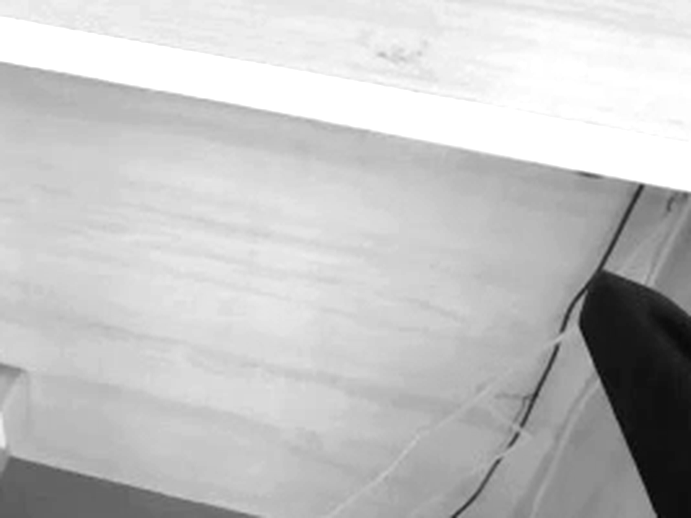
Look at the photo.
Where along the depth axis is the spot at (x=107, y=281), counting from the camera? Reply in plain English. About 94.9 centimetres.
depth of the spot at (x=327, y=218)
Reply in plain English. The spot at (x=327, y=218) sits about 88.5 centimetres away.
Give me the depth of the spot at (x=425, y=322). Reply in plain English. Looks like 96.1 centimetres.
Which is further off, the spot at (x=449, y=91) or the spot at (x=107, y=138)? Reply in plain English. The spot at (x=107, y=138) lies farther out.
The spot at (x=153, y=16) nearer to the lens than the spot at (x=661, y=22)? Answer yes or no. Yes
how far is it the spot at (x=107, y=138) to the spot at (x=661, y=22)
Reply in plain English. Approximately 56.4 centimetres.
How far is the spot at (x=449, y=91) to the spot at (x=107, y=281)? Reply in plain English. Roughly 70.2 centimetres.
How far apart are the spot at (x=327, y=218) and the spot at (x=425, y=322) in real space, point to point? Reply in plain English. Close to 17.2 centimetres.
